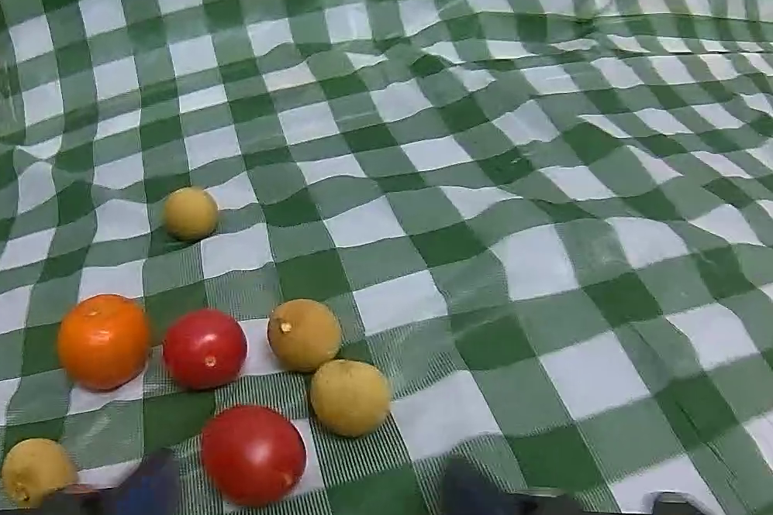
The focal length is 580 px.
Question: Would taping a card over the left half of the image leave the cloth seen at (537, 91) mostly uncovered?
Answer: Yes.

Question: Turning the picture 90 degrees clockwise into portrait, which half would hold the cloth seen at (537, 91), the bottom or top?
Answer: Bottom.

